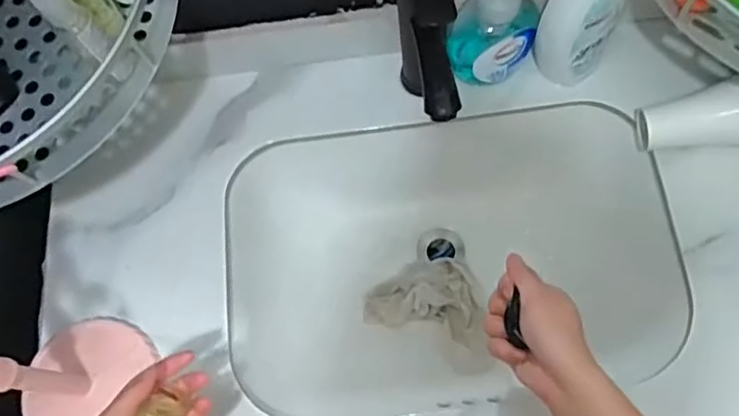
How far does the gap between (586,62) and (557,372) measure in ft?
1.040

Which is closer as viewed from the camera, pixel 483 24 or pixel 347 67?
pixel 483 24

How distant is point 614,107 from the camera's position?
0.597 meters

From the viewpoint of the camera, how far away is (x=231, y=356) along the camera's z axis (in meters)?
0.562

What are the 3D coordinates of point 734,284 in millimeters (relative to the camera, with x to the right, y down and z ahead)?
(357, 74, 548)

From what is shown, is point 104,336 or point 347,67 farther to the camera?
point 347,67

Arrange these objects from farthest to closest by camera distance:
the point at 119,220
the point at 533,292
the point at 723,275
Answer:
1. the point at 119,220
2. the point at 723,275
3. the point at 533,292

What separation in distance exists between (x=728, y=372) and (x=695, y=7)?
0.349 m

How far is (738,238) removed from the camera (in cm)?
53.3

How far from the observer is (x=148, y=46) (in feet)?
1.617

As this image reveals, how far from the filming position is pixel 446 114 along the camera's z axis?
487 millimetres

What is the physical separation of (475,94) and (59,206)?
448 millimetres

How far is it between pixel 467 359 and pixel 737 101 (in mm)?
358

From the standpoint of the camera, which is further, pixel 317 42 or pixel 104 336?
pixel 317 42

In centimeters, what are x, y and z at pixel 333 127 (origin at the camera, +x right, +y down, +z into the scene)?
(-3.8, -8.7, 65.0)

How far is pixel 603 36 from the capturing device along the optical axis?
0.553 metres

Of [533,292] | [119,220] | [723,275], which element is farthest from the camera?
[119,220]

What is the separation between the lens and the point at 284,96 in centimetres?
65.4

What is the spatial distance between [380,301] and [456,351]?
4.24 inches

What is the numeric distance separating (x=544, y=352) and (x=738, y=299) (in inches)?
10.26

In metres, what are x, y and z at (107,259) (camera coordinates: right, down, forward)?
(-0.258, 0.052, 0.594)

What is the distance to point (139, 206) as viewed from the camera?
0.610 meters

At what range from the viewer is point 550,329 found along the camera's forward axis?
426 mm
